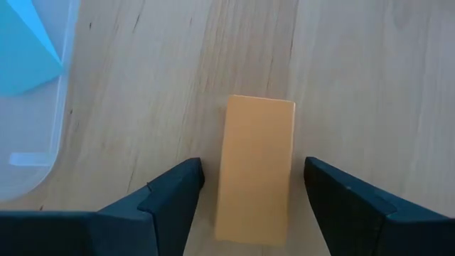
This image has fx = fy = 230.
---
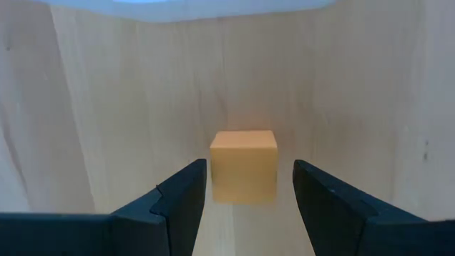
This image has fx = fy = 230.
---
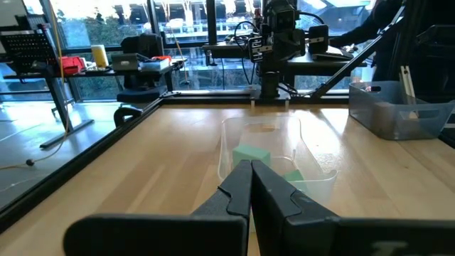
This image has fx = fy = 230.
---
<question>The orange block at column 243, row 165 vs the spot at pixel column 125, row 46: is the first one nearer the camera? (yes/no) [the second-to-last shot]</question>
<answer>yes</answer>
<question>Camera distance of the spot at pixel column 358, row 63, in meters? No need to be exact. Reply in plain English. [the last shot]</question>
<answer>I'd say 0.68 metres.</answer>
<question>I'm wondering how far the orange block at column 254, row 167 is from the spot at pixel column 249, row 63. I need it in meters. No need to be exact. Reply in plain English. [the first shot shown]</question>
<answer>Roughly 0.05 metres in a straight line.</answer>
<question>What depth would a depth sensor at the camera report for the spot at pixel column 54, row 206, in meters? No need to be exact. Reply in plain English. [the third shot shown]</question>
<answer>Close to 0.34 metres.</answer>
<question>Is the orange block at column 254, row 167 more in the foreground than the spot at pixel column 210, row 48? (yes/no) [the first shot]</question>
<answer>yes</answer>
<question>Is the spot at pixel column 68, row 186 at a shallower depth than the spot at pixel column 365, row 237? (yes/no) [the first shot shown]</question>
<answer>no</answer>
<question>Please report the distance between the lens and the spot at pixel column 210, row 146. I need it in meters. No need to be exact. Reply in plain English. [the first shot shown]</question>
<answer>0.11 metres.</answer>
